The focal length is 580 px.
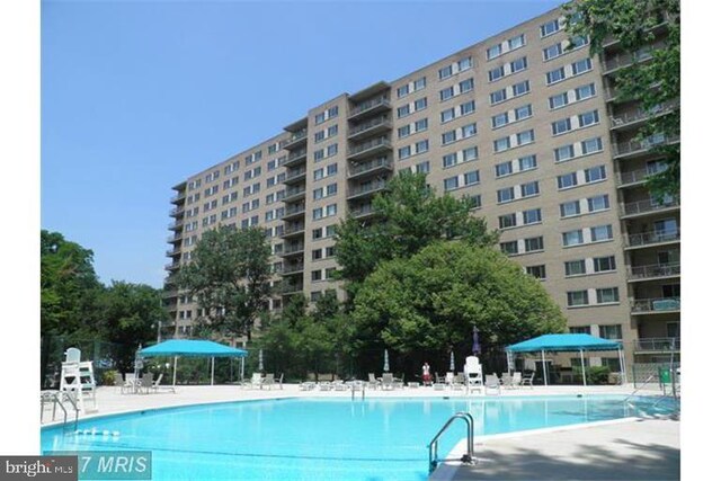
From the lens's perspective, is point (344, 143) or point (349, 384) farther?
point (344, 143)

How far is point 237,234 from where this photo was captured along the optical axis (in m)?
62.1

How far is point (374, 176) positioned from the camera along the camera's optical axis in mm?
63031

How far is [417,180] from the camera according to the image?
152 ft

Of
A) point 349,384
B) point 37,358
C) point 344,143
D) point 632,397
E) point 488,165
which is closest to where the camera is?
point 37,358

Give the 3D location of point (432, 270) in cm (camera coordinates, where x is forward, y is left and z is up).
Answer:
(3712, -460, -195)

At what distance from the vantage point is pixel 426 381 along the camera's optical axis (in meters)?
35.0

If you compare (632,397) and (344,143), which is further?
(344,143)

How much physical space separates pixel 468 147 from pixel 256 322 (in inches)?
1482

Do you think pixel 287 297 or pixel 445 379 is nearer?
pixel 445 379

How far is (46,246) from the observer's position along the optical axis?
57344 mm

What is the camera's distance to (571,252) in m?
45.5

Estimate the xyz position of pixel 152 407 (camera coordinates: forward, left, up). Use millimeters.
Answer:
(20000, 7193, -5770)

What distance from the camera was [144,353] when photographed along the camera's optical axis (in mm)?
29484

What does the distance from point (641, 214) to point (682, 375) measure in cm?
3807

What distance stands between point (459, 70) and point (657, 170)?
22.0m

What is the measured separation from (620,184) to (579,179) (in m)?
3.22

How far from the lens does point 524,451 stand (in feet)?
29.4

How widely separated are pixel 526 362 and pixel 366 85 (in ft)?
115

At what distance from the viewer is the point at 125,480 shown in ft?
27.4

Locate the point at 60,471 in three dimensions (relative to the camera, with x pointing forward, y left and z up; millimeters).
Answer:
(6895, 3582, -2755)

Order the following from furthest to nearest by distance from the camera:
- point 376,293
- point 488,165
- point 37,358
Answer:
1. point 488,165
2. point 376,293
3. point 37,358

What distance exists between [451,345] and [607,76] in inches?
993
